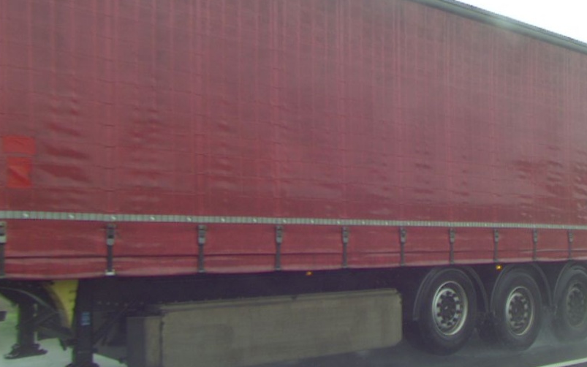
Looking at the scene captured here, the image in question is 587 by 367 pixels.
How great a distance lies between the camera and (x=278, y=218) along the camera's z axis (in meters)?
6.56

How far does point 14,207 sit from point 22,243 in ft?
0.82

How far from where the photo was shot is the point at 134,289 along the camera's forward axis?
19.7 feet

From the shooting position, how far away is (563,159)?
30.5 ft

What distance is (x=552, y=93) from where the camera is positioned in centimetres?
929

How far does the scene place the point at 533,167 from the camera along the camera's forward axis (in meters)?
8.95

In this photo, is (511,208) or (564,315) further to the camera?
(564,315)

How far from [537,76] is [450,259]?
2.75 meters

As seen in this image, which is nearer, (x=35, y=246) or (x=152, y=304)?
(x=35, y=246)

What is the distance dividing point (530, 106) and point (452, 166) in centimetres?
171

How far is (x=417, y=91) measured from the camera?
25.3 ft

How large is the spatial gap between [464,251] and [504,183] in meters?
1.06

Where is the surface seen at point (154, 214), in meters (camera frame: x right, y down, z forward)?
(-1.09, 0.24, 5.86)

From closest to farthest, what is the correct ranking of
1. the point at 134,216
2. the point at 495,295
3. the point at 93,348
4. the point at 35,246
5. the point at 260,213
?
the point at 35,246 < the point at 134,216 < the point at 260,213 < the point at 93,348 < the point at 495,295

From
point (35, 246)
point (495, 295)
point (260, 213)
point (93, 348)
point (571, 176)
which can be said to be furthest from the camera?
point (571, 176)

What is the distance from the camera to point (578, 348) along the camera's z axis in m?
8.11

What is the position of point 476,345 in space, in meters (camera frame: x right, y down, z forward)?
(2.26, 1.92, 8.69)

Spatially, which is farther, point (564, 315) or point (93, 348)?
point (564, 315)

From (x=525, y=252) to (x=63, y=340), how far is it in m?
5.62

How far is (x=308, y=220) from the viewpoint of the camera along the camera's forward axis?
6.75 m

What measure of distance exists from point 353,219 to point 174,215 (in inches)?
75.4

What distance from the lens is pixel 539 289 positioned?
9015mm

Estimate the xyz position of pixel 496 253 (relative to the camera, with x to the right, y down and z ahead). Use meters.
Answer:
(2.41, 0.79, 8.41)
